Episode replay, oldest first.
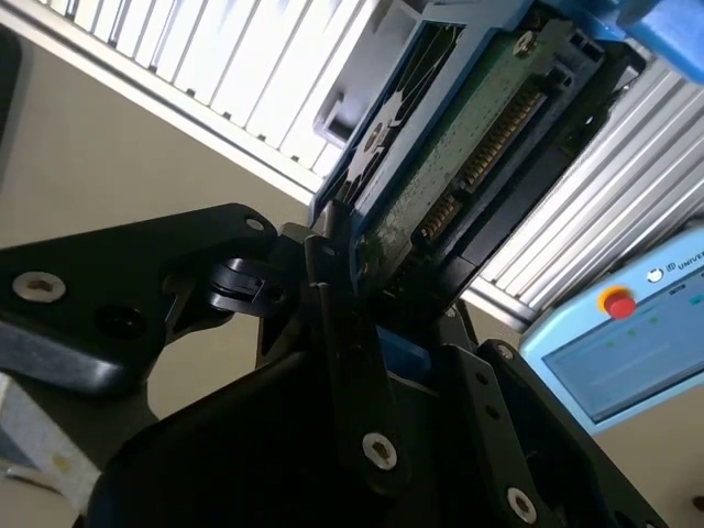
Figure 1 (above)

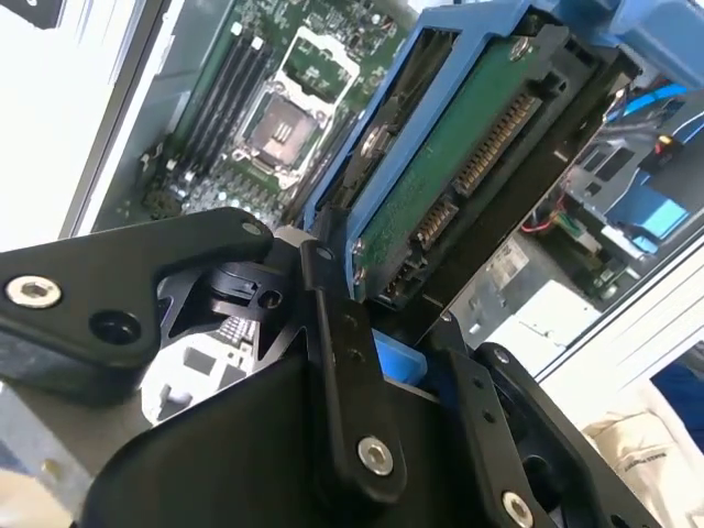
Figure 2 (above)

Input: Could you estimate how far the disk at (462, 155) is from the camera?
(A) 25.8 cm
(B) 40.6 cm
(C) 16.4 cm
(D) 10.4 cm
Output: (D)
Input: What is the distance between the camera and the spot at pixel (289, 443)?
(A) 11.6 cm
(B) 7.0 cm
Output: (B)
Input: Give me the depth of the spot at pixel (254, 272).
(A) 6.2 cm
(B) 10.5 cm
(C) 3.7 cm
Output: (B)
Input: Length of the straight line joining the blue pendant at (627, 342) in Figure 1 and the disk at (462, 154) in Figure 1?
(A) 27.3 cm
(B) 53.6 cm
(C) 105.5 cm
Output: (B)
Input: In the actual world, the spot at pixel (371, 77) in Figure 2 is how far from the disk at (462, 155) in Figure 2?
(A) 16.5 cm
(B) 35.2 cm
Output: (B)
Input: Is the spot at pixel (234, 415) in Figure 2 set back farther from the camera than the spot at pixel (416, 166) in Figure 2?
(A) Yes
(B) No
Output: (B)
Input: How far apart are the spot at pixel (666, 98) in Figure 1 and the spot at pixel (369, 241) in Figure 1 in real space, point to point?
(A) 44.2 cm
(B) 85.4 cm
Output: (A)
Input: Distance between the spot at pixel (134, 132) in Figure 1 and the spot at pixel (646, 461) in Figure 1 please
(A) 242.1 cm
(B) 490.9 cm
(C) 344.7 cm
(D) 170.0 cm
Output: (A)
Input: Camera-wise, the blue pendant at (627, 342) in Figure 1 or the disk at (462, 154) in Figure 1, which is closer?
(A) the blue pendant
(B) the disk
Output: (B)
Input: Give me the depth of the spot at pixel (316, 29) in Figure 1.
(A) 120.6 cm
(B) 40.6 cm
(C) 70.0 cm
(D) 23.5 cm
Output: (B)
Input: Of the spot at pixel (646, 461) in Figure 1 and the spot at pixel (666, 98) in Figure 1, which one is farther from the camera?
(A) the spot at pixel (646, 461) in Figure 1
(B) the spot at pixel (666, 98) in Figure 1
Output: (A)
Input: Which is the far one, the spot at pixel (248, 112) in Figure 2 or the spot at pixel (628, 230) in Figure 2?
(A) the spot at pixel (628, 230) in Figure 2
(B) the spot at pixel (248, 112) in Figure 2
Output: (B)
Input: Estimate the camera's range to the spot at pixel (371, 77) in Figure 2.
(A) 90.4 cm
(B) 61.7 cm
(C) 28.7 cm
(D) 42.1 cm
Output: (D)
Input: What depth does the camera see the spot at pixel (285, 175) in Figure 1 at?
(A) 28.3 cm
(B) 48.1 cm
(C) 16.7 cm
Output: (B)
